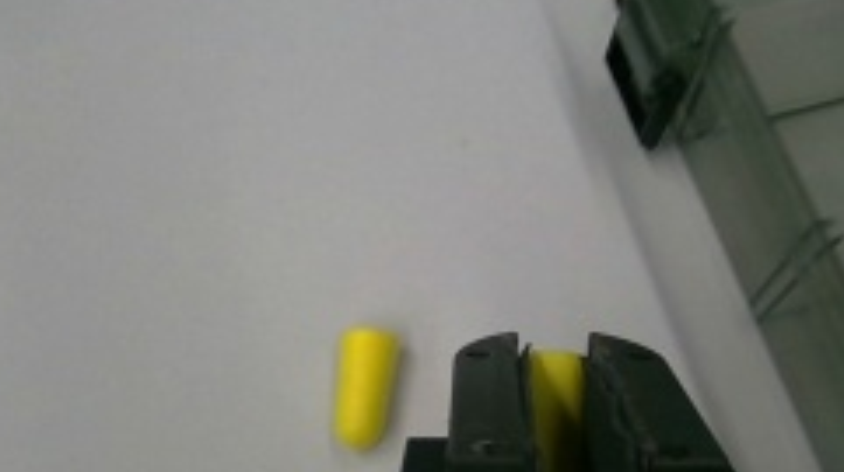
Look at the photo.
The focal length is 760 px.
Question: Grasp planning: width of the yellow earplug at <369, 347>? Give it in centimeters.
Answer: 1.1 centimeters.

